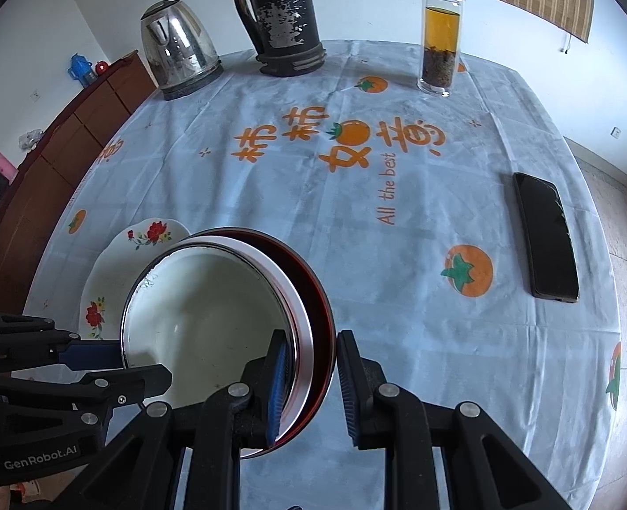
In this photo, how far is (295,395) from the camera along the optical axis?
10.4 centimetres

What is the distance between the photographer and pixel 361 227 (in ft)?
0.853

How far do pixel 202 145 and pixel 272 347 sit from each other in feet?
1.217

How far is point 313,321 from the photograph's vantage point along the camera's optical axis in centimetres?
11.8

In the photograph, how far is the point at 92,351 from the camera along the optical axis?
11.2 cm

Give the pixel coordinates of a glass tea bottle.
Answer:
(439,39)

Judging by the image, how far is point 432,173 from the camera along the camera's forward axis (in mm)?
280

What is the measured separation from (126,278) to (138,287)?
167 mm

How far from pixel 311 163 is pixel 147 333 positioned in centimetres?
25.2

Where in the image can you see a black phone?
[546,237]

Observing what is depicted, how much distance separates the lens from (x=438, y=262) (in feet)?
0.762

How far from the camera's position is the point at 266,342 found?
0.487 ft

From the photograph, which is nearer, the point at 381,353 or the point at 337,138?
the point at 381,353

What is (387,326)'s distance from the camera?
0.214 meters

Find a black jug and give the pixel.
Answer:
(284,22)

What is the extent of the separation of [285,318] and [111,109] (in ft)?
7.969

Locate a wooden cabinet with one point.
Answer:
(64, 150)

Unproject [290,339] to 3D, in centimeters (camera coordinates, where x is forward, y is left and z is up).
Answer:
(10.7, 1.0, -3.5)

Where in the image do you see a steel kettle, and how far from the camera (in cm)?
[179, 53], 41.1 cm

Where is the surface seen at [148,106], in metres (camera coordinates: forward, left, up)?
(0.510, 0.409, 0.379)

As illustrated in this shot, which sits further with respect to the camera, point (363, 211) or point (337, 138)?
point (337, 138)

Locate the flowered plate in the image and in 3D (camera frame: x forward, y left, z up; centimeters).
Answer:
(108, 264), at (24.6, 23.5, -0.8)

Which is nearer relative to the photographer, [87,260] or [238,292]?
[238,292]
